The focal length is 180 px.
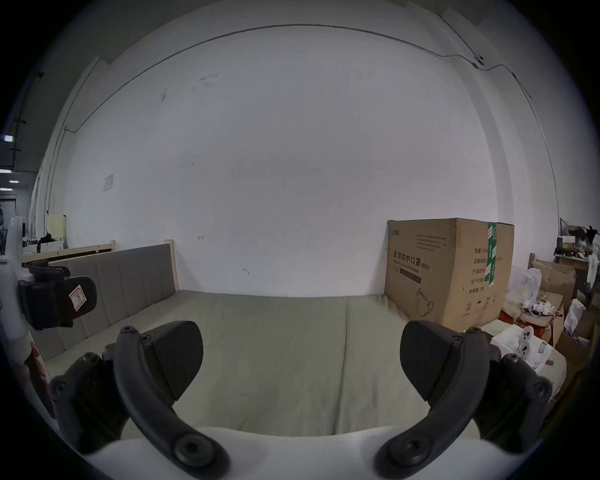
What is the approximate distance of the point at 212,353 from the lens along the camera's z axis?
51.0 cm

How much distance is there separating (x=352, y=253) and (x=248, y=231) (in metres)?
0.676

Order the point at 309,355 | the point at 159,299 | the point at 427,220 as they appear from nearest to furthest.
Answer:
1. the point at 309,355
2. the point at 427,220
3. the point at 159,299

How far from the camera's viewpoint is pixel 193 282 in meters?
1.142

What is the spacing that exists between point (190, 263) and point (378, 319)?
1261mm

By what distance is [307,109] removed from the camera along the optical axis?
102.7 centimetres

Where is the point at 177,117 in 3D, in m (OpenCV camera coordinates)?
(-1.052, -1.055, 1.046)

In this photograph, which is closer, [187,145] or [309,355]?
[309,355]

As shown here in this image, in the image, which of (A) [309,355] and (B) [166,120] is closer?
(A) [309,355]

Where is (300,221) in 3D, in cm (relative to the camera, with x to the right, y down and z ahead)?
(0.1, -11.9, 109.4)

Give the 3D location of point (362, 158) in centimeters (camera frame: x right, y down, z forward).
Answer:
(41.0, -53.9, 104.7)

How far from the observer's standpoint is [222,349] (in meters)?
0.546

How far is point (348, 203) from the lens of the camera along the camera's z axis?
3.534ft

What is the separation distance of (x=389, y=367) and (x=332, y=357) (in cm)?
20.1

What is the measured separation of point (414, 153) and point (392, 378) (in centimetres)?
134.9

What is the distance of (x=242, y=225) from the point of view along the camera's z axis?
3.624ft

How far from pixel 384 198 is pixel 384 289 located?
2.026ft

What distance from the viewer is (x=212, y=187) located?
42.89 inches

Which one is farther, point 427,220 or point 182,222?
point 182,222

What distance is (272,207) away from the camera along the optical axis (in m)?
1.092

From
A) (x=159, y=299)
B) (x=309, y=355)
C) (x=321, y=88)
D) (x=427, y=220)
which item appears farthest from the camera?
(x=321, y=88)

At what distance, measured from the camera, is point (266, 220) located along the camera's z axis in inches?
43.26

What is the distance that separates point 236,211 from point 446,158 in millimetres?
1658
